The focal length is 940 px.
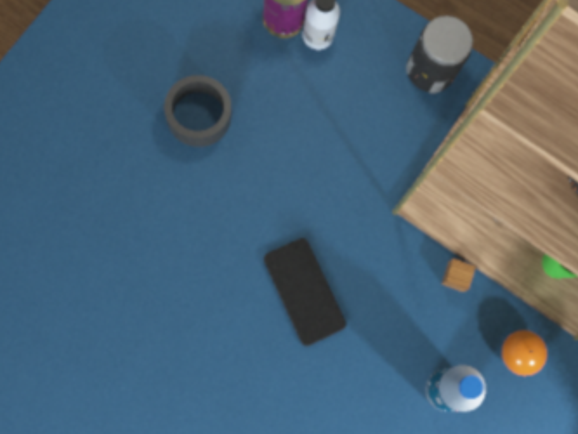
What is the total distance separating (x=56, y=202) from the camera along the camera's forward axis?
1.40 meters

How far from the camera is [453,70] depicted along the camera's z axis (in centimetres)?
136.2

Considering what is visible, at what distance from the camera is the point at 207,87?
1.41 m

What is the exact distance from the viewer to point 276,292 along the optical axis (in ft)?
4.55

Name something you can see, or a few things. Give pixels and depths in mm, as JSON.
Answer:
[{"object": "phone", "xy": [304, 292], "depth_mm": 1381}, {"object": "jar", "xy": [440, 54], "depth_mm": 1334}]

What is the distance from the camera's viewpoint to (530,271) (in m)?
1.40

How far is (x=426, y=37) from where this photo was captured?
1338 mm

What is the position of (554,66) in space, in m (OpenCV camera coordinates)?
(0.270, -0.153, 0.931)

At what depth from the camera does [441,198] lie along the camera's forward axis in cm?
141.4

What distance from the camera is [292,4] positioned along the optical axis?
4.404ft
